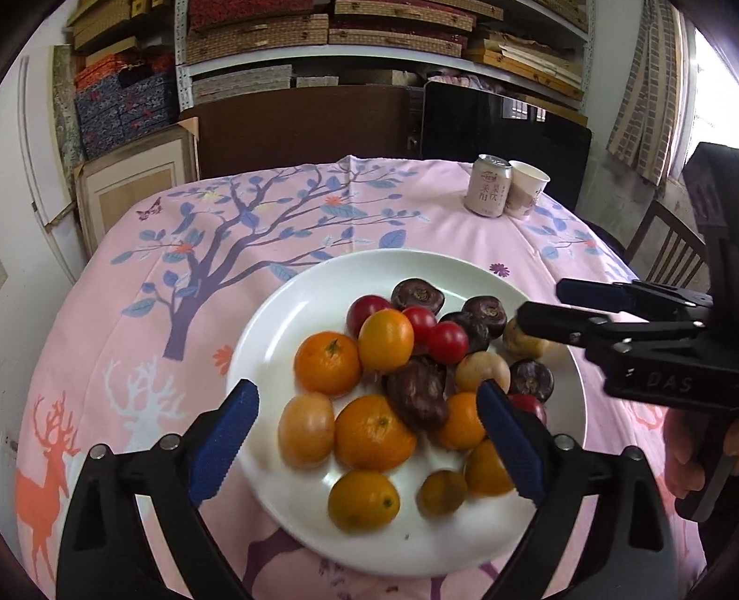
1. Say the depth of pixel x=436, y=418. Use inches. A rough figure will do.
That's 5 inches.
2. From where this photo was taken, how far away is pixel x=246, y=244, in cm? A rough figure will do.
That's 32 centimeters.
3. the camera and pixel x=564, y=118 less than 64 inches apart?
yes
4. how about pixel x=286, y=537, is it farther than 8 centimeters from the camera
yes
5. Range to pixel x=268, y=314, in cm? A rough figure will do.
20 centimeters.
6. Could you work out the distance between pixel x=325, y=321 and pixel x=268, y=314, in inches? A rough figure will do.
Close to 2 inches.
